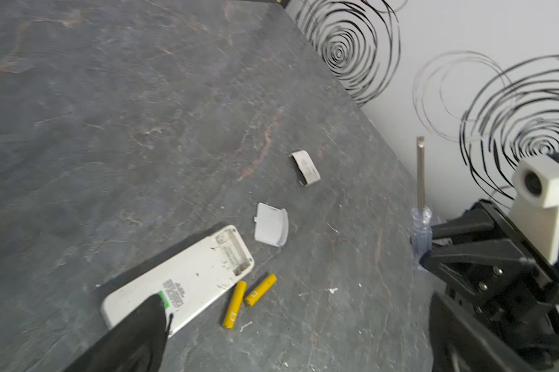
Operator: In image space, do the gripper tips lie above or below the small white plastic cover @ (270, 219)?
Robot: below
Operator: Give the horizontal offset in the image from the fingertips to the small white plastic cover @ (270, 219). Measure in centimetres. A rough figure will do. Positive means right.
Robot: -4
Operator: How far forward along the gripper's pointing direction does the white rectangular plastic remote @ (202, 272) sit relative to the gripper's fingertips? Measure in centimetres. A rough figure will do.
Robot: 14
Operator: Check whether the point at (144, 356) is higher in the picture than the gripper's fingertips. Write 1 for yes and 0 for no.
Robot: 0
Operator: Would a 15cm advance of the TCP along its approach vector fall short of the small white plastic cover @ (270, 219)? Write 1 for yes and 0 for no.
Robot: 1
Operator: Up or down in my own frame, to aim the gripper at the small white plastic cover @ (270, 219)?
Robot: down
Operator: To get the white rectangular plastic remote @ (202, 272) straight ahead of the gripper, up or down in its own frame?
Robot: down
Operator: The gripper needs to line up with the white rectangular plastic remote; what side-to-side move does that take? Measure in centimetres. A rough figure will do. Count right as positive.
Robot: -9
